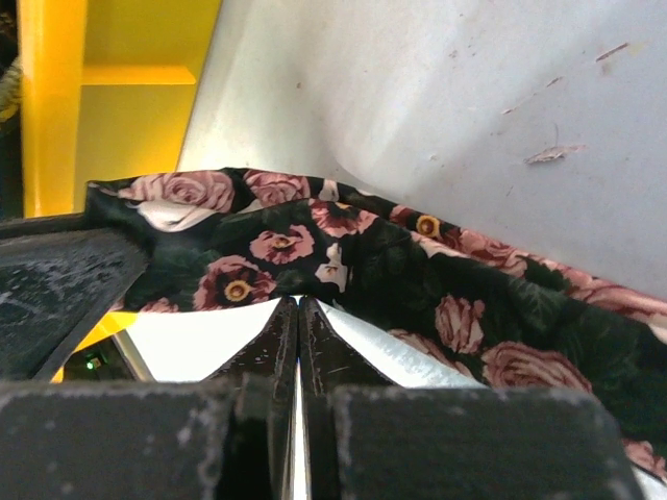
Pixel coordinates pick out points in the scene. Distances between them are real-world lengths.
For the log: distance between point (x=384, y=204) and point (x=32, y=273)? Answer in a sentence.
Answer: The real-world distance between point (x=384, y=204) and point (x=32, y=273) is approximately 0.087 m.
Point (x=334, y=309) to point (x=342, y=96), how far? Answer in a sentence.
Answer: The distance from point (x=334, y=309) to point (x=342, y=96) is 0.066 m.
What is the distance between the camera and point (x=384, y=204)? Answer in a sentence.
Answer: In this image, the depth of point (x=384, y=204) is roughly 0.122 m.
